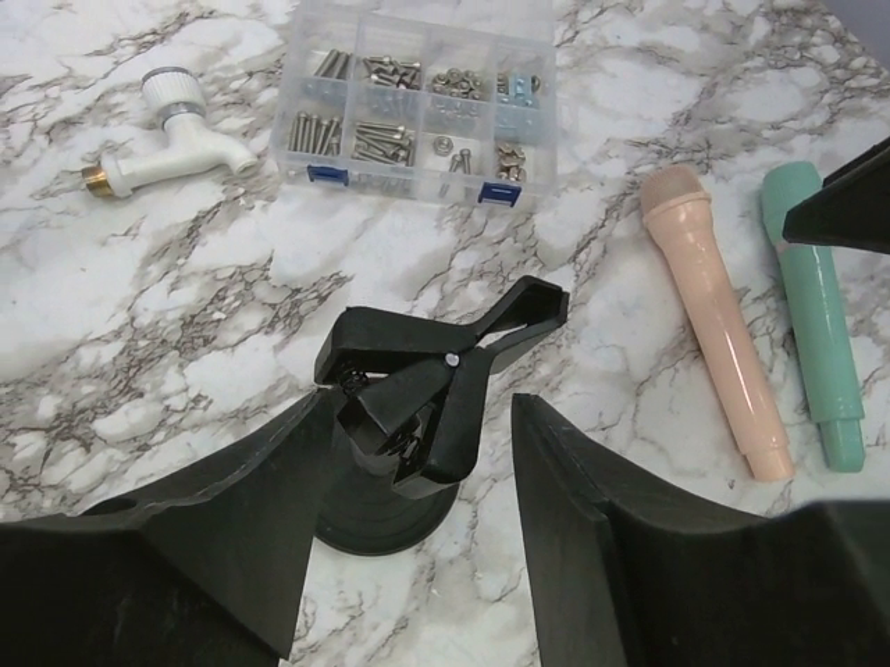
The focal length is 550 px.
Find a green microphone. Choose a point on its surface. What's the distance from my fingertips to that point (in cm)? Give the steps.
Where the fingertips would meet: pixel (425, 409), depth ≈ 14.9 cm
Green microphone: pixel (808, 264), depth ≈ 40.4 cm
Forward = object depth − fingertip depth = 40.4 − 14.9 = 25.5 cm
Right of the fingertips ≈ 27.6 cm
Down from the fingertips ≈ -7.5 cm
Total distance = √(forward² + right² + down²) = √(25.5² + 27.6² + (-7.5)²) = 38.3 cm
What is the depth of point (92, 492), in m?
0.318
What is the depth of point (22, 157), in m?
0.372
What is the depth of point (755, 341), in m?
0.414
